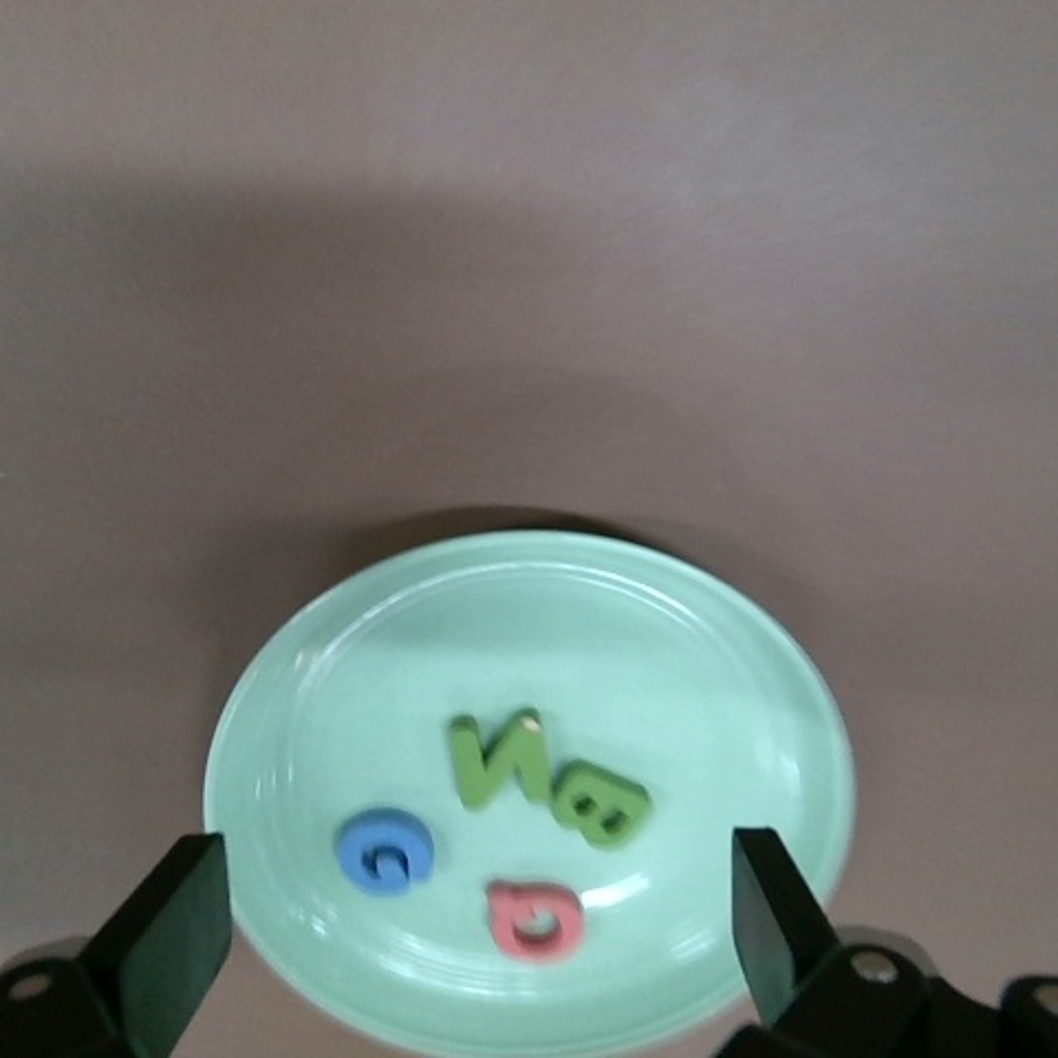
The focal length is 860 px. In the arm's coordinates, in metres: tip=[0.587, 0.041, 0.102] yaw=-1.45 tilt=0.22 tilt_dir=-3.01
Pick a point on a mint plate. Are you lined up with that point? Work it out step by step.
Mint plate: at (752, 684)
Spot straight below the gripper: (495, 616)
Gap right in the picture ≈ 0.080 m
Gap up in the picture ≈ -0.025 m
Picture right, in the arm's axes = (cos(yaw), sin(yaw)) = (cos(-1.45), sin(-1.45)) = (0.121, -0.993)
Picture up, in the arm's axes = (-sin(yaw), cos(yaw)) = (0.993, 0.121)
Move = gap right × picture right + gap up × picture up = 0.080 × (0.121, -0.993) + (-0.025) × (0.993, 0.121) = (-0.015, -0.082) m
Target = tip + move = (0.587, 0.041) + (-0.015, -0.082) = (0.572, -0.041) m
Distance to move = √((-0.015)² + (-0.082)²) = 0.083 m
Lined up (within 0.02 m)? 0.083 ≥ 0.02, so no
